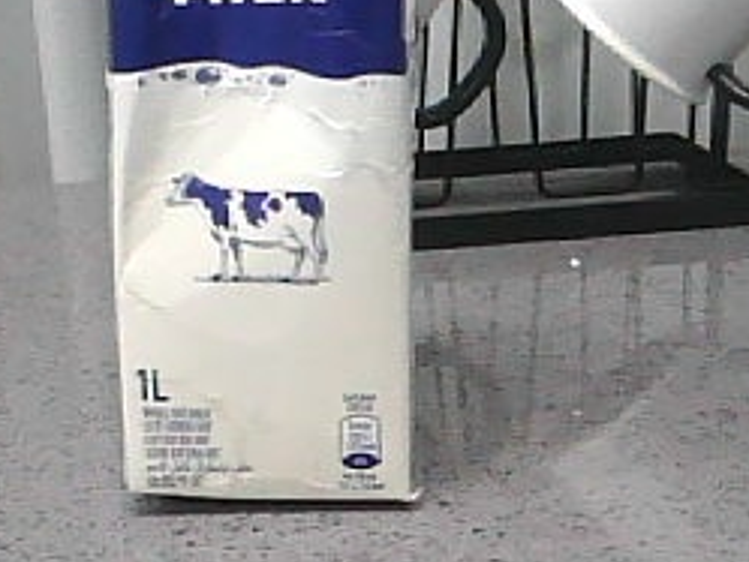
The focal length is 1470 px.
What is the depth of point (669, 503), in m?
0.375
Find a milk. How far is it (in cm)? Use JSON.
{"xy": [263, 115], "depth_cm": 34.7}
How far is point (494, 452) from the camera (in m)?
0.412
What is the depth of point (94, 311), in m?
0.562
